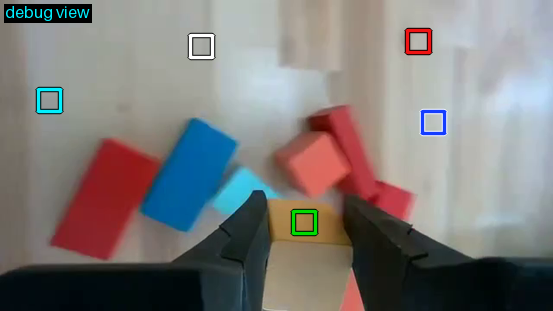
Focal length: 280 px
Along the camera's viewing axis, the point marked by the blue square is 0.228 m out.
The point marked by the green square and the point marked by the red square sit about 0.192 m from each other.
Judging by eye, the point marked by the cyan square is 0.143 m from the camera.
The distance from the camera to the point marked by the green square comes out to 0.095 m.
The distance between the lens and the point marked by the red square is 0.216 m.
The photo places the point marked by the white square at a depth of 0.165 m.
